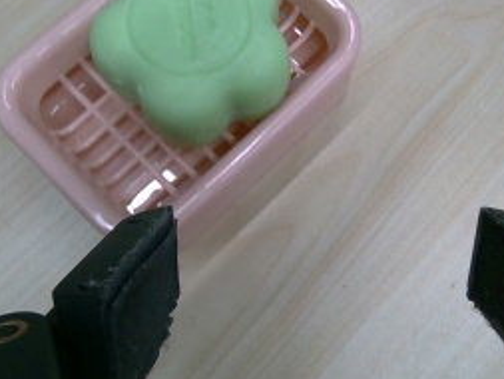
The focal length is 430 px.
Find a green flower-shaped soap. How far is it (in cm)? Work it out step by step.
Pixel: (190, 50)
Endpoints: (92, 56), (291, 56)
Apparent size = 291 - 92 = 199 px
True size ≈ 6.4 cm
Depth = focal length * true size / apparent size = 430 * 6.4 / 199 = 13.8 cm
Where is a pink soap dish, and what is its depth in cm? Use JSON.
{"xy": [317, 72], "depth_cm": 15.7}
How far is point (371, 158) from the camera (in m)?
0.185
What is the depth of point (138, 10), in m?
0.135
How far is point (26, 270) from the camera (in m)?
0.169
